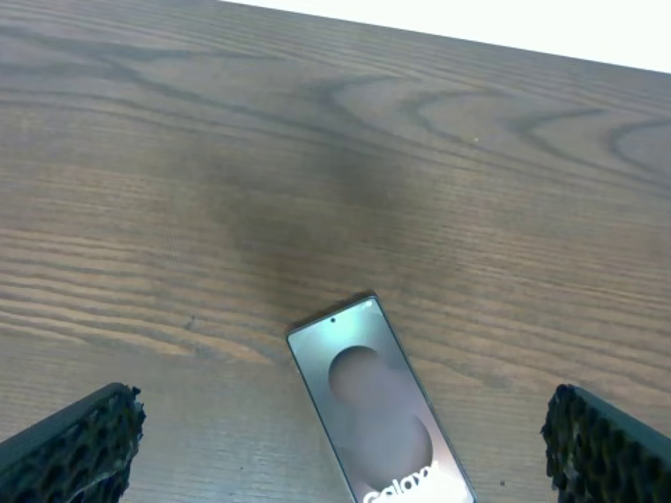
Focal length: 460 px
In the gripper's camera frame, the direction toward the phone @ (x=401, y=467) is down.
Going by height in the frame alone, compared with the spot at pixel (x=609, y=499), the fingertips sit higher.
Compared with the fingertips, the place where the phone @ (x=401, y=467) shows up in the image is lower.
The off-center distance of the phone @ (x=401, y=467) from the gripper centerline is 0.038 meters to the right.
